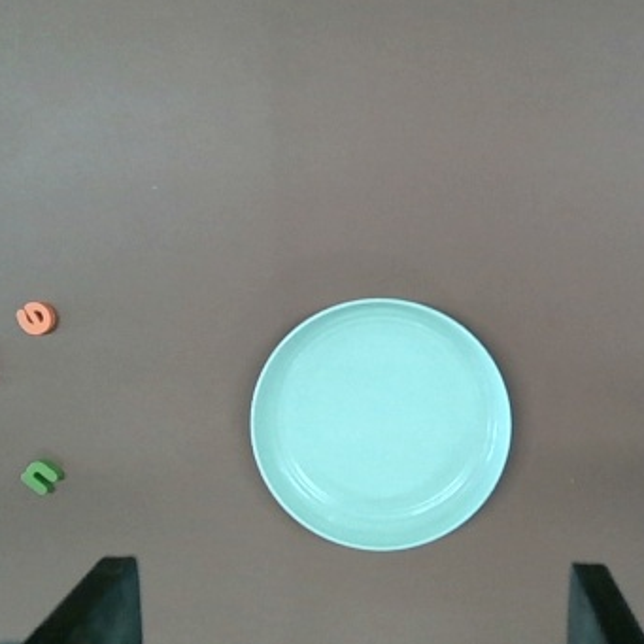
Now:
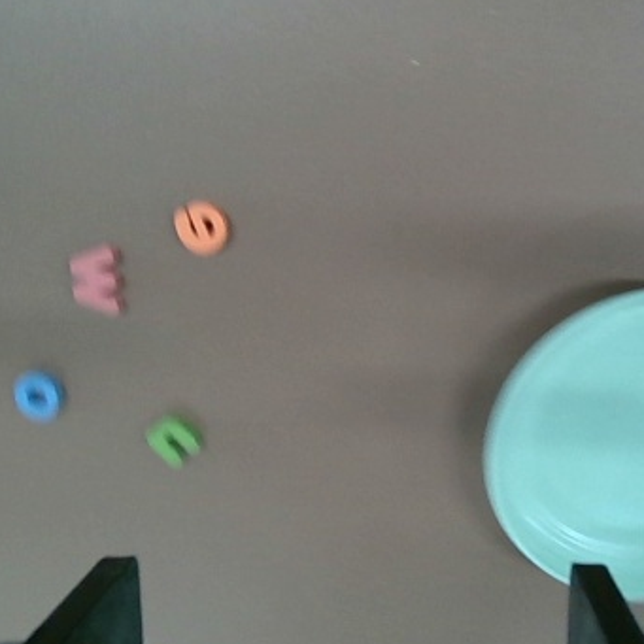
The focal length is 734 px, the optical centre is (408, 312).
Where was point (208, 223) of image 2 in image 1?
[40, 315]
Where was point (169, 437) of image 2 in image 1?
[36, 474]
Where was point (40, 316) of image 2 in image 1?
out of view
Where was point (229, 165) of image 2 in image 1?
[48, 273]
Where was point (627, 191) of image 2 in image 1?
[315, 244]
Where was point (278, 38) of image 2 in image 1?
[65, 187]
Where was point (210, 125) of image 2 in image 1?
[32, 250]
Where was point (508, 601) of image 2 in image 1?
[314, 573]
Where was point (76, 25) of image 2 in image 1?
out of view
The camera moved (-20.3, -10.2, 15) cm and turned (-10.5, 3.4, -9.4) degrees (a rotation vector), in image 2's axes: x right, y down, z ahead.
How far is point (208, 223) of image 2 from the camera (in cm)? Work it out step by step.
In image 1: (40, 315)
Lens distortion: small
Without the rotation = (40, 315) rotated by (10.5, -3.4, 9.4) degrees = (-10, 109)
Shift in x = -10 - 208 = -218 px
Pixels from centre = -10 - 408 = -418 px
Depth = (focal length · move right - pixels from centre · move ahead) / shift = (734 · (-20.3) - (-418) · 15) / (-218) = (-14900.2 - (-6270)) / (-218) = -8630.2 / (-218) = 39.6 cm
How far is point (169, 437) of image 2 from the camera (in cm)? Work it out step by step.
In image 1: (36, 474)
Lens distortion: small
Without the rotation = (36, 474) rotated by (10.5, -3.4, 9.4) degrees = (-25, 273)
Shift in x = -25 - 169 = -194 px
Pixels from centre = -25 - 408 = -433 px
Depth = (focal length · move right - pixels from centre · move ahead) / shift = (734 · (-20.3) - (-433) · 15) / (-194) = (-14900.2 - (-6495)) / (-194) = -8405.2 / (-194) = 43.3 cm
